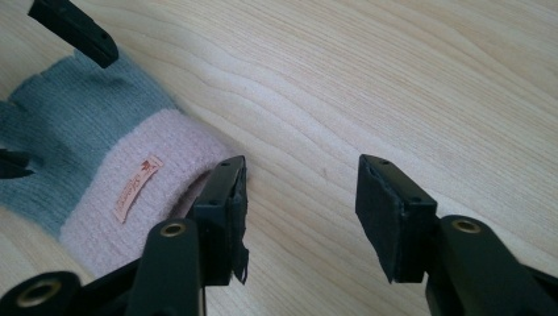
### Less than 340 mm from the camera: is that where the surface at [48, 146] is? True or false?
True.

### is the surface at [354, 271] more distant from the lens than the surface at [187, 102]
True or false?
False.

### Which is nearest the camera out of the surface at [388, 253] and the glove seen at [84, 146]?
The surface at [388, 253].

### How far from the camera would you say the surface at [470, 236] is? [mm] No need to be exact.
63 mm.

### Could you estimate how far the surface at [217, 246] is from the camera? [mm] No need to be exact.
72 mm.

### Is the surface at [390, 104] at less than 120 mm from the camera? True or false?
False.

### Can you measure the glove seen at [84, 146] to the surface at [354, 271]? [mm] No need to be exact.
165 mm.

